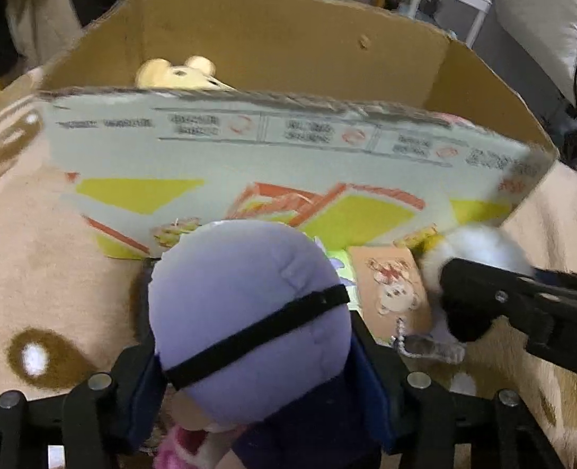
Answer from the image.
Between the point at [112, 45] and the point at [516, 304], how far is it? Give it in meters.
Approx. 0.234 m
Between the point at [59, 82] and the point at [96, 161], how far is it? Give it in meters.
Approx. 0.039 m
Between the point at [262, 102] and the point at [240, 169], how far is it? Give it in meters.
Approx. 0.032 m
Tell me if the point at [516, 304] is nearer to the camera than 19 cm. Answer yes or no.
Yes
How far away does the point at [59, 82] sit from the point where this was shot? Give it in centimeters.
Approx. 9.5 cm
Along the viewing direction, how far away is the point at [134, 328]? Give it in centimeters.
Approx. 15.2 cm
